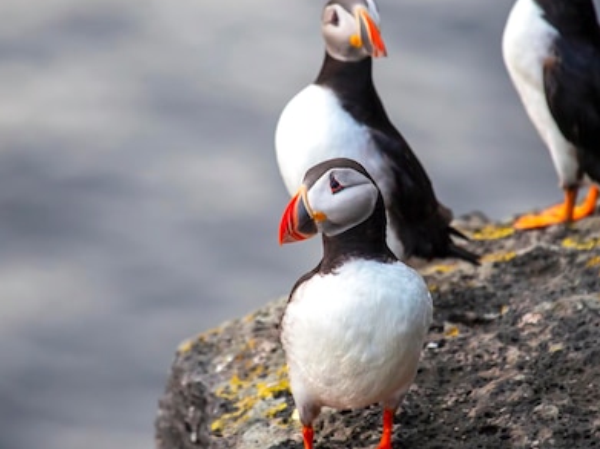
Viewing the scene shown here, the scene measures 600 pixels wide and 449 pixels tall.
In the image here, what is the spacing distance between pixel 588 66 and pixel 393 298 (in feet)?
15.3

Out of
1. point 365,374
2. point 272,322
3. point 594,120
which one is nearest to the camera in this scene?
point 365,374

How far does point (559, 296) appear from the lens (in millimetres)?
10590

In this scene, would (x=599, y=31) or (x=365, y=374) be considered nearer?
(x=365, y=374)

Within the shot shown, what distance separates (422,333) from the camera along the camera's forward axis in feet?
28.7

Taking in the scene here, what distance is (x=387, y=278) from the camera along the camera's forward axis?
8.67m

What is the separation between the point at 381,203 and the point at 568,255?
272 centimetres

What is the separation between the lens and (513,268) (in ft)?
37.2

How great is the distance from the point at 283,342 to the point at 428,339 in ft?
4.51

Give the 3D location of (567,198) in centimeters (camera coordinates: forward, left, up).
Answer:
(1309, -114, 11)

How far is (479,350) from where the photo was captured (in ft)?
32.7

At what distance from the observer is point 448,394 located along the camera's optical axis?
9555 millimetres

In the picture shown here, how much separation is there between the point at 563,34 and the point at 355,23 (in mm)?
2404

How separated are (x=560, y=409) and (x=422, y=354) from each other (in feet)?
3.76

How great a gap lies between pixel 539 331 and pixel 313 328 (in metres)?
1.59

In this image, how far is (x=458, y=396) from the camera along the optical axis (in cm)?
950

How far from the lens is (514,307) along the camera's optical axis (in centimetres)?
1055

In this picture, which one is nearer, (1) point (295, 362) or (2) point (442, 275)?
(1) point (295, 362)

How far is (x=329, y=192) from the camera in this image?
28.6ft

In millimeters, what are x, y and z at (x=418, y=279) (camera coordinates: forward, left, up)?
(8843, -340, -159)

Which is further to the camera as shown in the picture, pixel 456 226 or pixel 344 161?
pixel 456 226

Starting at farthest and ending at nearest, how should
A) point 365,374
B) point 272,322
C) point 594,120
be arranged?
point 594,120 > point 272,322 > point 365,374

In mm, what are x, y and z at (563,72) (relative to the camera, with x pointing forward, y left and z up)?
(13075, -1125, 648)
